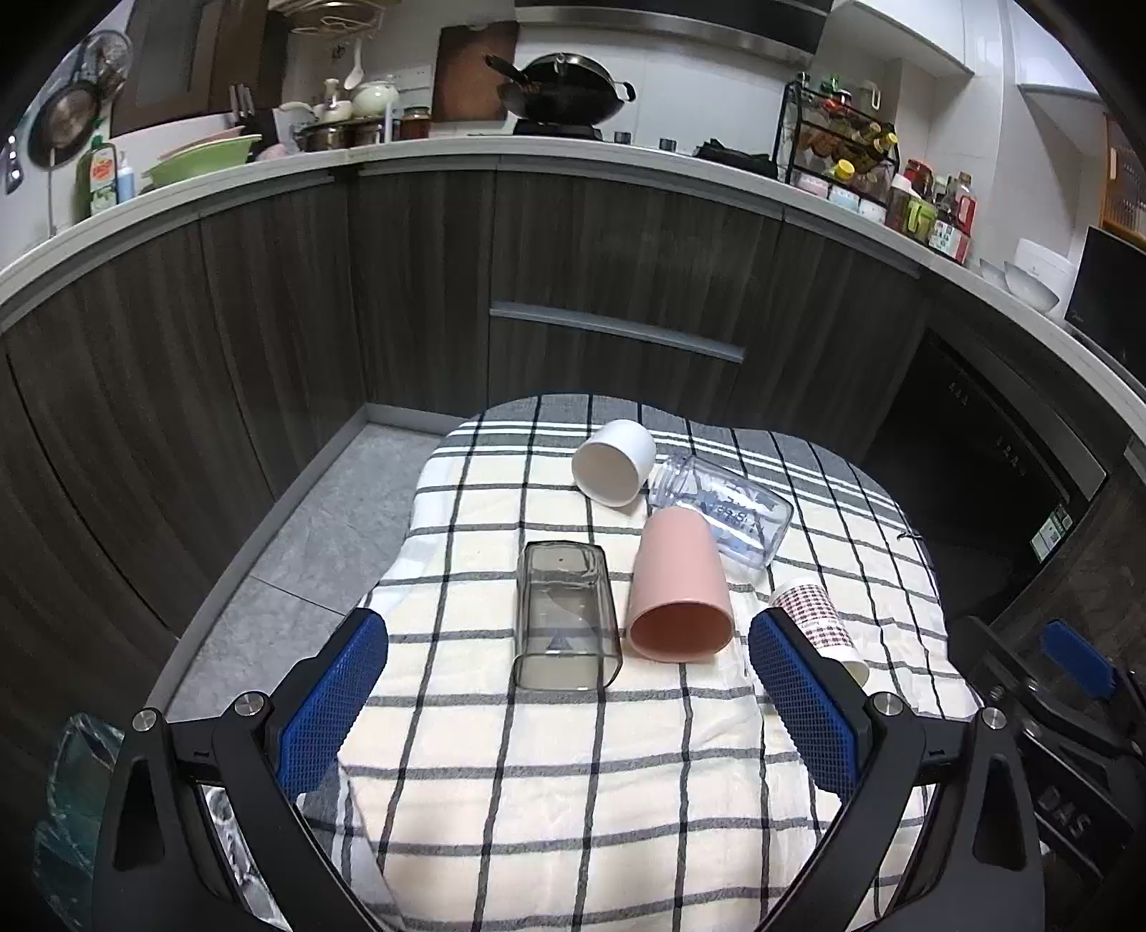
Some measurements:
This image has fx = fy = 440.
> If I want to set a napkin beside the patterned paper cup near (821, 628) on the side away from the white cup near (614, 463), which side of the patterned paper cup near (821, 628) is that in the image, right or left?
right
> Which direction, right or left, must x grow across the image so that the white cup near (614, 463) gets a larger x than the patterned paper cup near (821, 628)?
left
